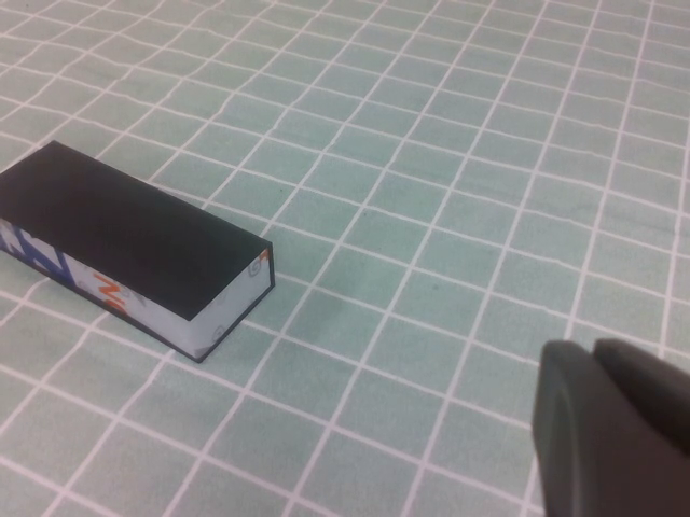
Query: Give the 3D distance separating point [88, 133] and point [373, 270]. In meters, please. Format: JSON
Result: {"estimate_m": 0.245}
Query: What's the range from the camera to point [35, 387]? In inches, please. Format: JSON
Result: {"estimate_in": 13.3}
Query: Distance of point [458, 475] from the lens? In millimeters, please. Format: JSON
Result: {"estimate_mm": 308}
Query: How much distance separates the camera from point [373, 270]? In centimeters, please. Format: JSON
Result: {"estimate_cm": 39.7}
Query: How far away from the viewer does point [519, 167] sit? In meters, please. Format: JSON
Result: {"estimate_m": 0.468}
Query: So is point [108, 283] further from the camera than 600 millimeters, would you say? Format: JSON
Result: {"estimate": false}
